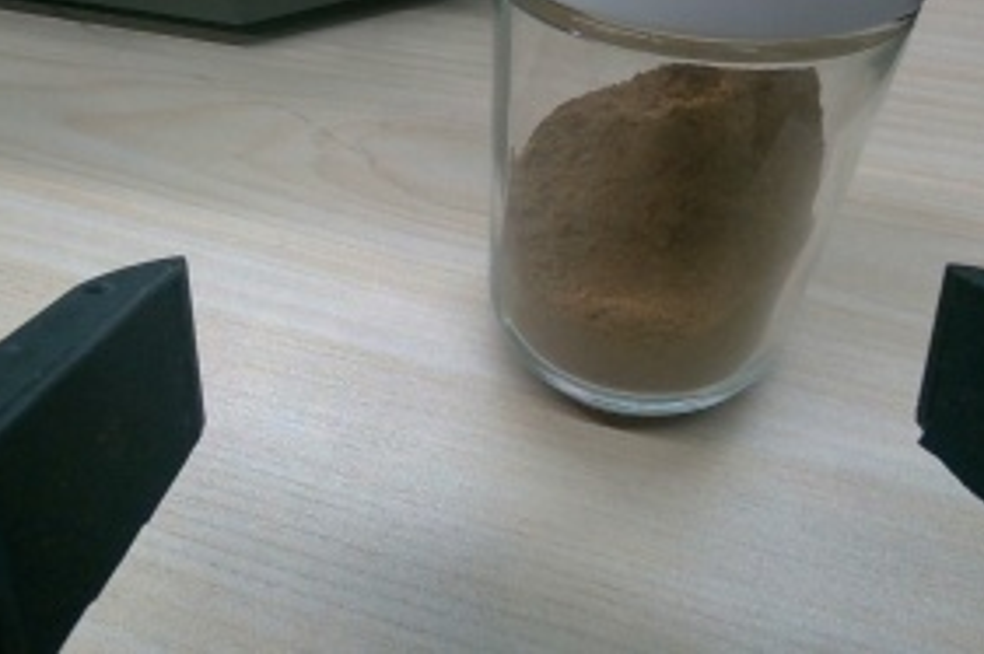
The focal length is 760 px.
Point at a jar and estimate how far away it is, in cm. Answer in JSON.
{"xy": [681, 138], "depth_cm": 10.1}
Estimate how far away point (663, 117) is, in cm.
10.0
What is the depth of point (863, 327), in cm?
15.8
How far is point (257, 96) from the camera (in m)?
0.225
